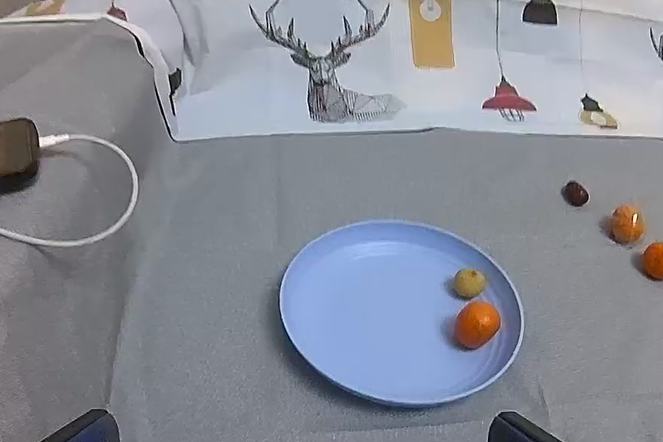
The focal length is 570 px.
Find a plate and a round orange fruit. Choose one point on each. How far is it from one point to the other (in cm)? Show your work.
Plate: at (371, 304), depth: about 47.0 cm
Round orange fruit: at (476, 323), depth: about 42.6 cm
Offset across the image: about 7.8 cm
Depth offset = 47.0 - 42.6 = 4.4 cm
Distance = sqrt(offset across the image^2 + depth offset^2) = sqrt(7.8^2 + 4.4^2) = 9.0 cm
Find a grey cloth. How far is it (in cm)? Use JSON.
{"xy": [210, 365], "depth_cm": 43.0}
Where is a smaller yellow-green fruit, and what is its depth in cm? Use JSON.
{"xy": [470, 281], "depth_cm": 46.5}
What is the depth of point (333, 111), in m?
0.697
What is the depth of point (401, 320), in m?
0.458
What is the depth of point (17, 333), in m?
0.293
